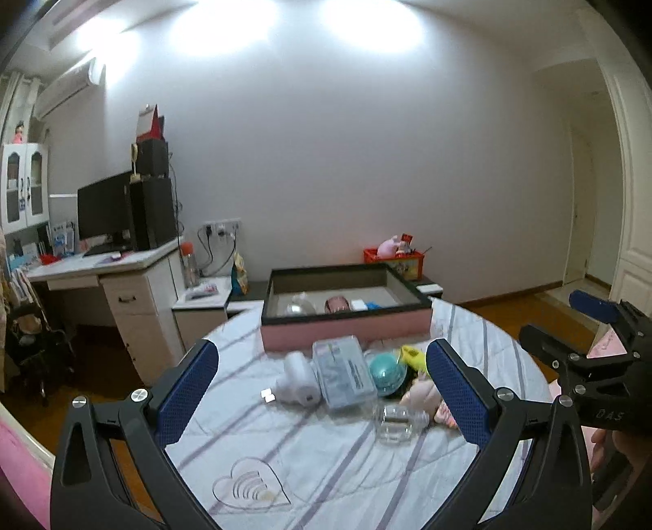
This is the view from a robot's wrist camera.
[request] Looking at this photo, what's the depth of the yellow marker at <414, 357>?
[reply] About 29.9 centimetres.
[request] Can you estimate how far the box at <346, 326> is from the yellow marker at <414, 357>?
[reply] About 11.5 centimetres.
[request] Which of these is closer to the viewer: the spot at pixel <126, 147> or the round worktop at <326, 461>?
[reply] The round worktop at <326, 461>.
